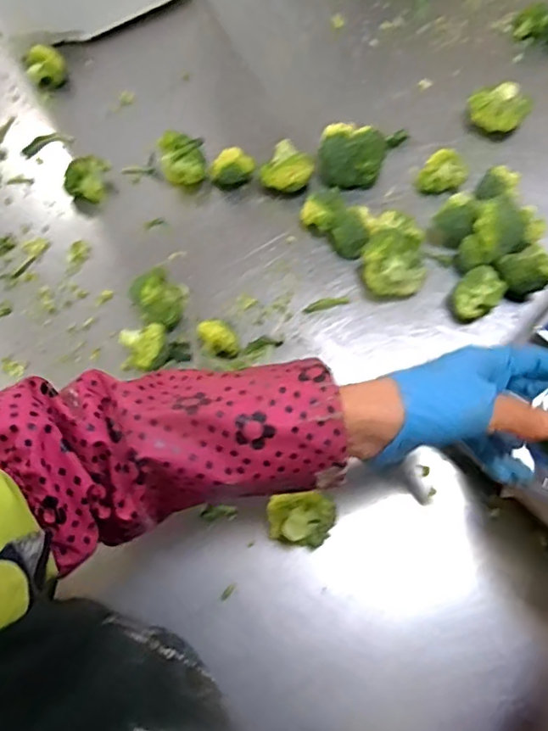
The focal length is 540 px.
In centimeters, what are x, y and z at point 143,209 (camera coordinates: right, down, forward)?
(-14.9, -17.9, 61.1)

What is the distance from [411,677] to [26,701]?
1.164 feet

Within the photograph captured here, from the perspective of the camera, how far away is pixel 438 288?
56.8 centimetres

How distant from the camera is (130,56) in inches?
26.80

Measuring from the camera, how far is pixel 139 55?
0.682m

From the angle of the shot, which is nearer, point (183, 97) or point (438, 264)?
point (438, 264)

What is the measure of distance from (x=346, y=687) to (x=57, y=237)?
54.0cm

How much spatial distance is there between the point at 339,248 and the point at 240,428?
32.2 centimetres

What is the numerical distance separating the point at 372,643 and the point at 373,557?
0.071 m

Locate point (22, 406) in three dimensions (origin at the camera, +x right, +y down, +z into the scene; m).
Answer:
(-0.144, 0.024, 0.307)

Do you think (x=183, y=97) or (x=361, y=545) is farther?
(x=183, y=97)

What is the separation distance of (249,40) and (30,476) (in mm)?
619

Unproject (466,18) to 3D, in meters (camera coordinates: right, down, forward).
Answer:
(0.242, -0.435, 0.671)

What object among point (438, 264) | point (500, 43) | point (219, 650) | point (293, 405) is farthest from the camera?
point (500, 43)

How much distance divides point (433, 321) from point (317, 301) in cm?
12.4

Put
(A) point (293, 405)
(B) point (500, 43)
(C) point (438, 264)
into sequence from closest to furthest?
(A) point (293, 405)
(C) point (438, 264)
(B) point (500, 43)

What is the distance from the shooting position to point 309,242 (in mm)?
592

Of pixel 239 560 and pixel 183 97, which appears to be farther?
pixel 183 97

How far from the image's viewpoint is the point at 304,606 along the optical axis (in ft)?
1.571

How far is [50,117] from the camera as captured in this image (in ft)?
2.152

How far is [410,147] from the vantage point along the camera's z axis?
24.65 inches

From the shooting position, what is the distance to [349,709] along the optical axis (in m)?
0.454

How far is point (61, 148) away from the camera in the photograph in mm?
641
